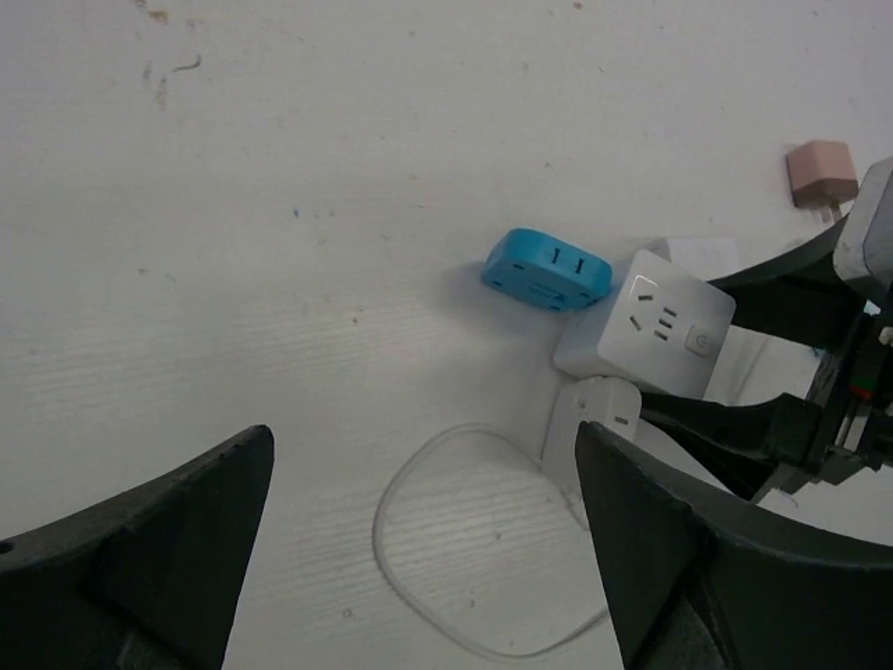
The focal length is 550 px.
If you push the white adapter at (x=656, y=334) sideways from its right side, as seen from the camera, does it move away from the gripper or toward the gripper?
toward the gripper
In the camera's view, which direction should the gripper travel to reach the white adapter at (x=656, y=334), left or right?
right
